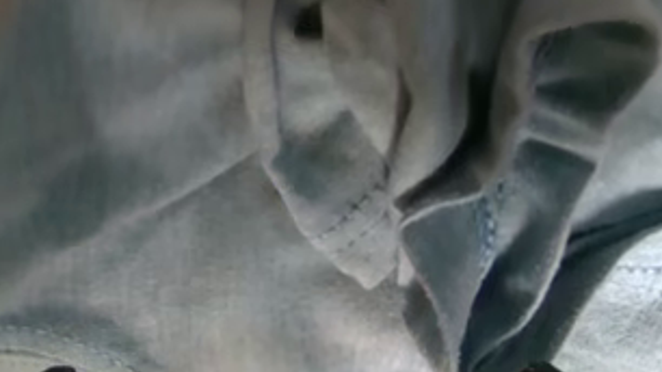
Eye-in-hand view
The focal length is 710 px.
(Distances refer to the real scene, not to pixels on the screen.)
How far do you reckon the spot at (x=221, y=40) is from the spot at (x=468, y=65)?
3.9 centimeters
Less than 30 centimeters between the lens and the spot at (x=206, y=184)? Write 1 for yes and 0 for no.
1
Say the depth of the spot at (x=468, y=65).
Close to 10.5 centimeters.
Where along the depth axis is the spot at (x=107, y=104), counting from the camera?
Roughly 11.3 centimeters.
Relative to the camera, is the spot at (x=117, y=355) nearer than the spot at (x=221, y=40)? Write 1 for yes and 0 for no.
0
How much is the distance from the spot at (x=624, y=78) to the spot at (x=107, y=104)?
It's about 8.2 centimeters.
